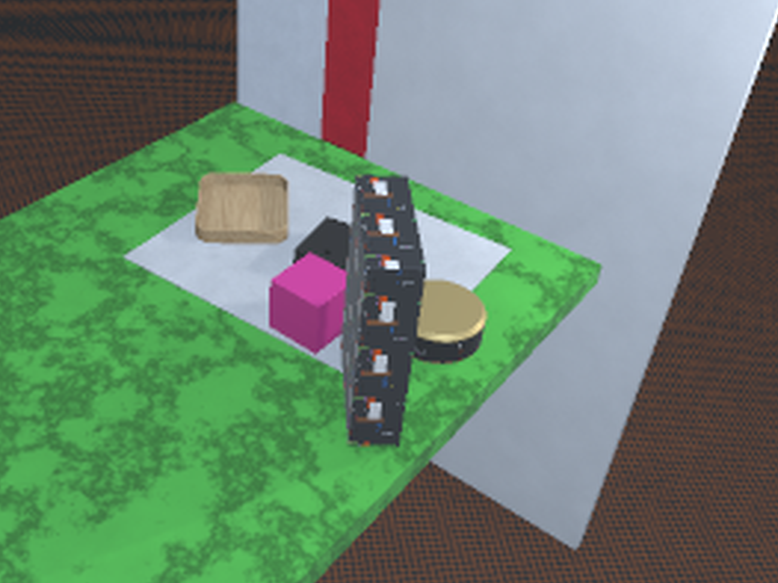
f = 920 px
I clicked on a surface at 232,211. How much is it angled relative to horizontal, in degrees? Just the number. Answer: 0
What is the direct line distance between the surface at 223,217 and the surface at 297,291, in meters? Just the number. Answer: 0.208
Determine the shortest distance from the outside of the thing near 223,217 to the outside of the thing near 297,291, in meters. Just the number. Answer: 0.092
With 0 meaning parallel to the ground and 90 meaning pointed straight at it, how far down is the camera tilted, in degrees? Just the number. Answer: 39
